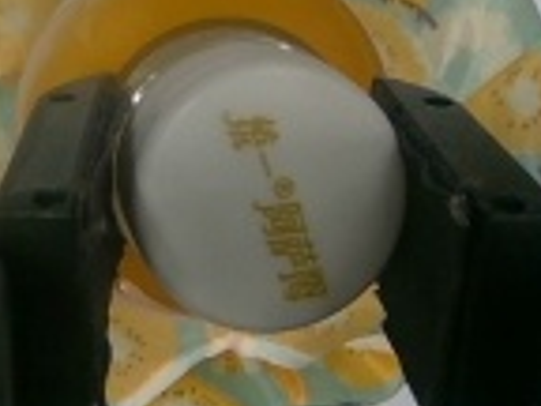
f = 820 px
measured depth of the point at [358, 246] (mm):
94
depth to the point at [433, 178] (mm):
91
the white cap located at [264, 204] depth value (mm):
91
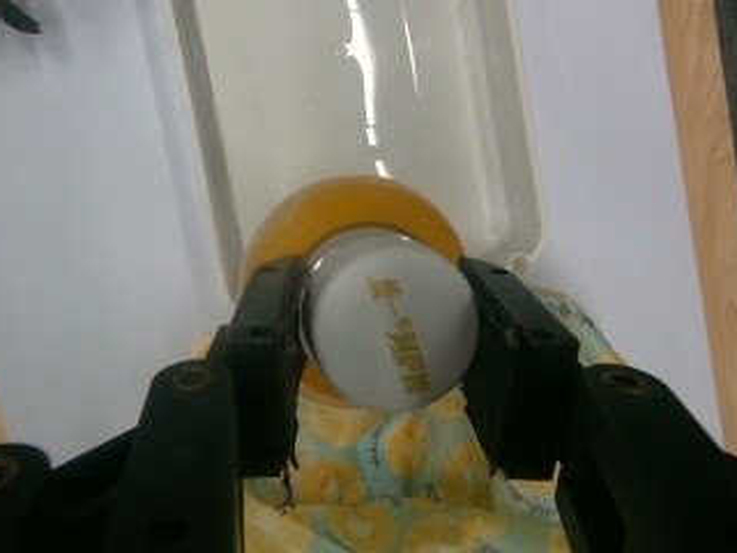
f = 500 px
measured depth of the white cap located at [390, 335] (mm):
91
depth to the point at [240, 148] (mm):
306
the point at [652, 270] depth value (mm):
394
